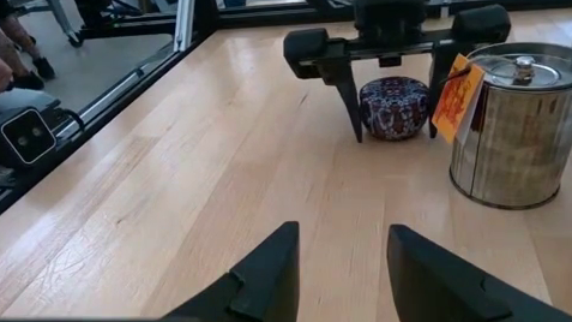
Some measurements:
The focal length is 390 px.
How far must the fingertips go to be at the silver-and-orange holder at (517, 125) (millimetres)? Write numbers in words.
One hundred seventy-five millimetres
